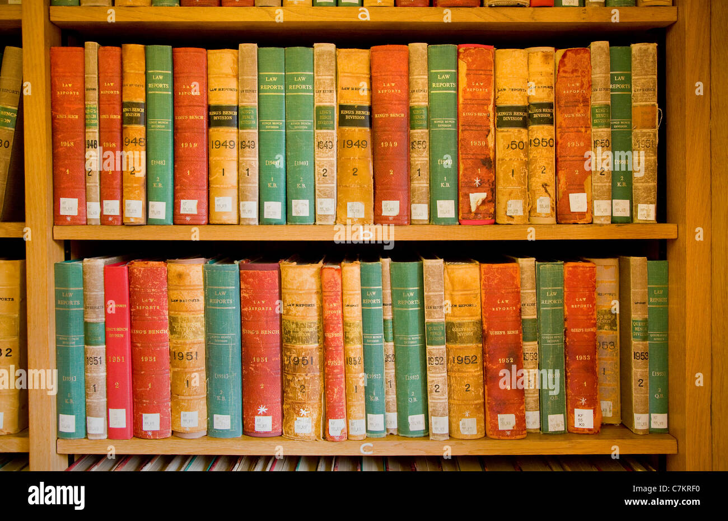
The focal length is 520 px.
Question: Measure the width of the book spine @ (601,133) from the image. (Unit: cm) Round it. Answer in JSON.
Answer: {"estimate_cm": 3}

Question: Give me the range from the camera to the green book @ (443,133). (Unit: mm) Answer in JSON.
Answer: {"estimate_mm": 736}

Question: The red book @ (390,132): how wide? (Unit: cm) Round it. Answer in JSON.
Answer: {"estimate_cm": 5}

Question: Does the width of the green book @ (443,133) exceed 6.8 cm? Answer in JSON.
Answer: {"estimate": false}

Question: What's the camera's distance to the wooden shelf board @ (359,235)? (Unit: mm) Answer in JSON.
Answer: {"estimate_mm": 735}

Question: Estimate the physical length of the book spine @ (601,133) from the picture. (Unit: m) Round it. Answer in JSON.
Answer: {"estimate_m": 0.26}

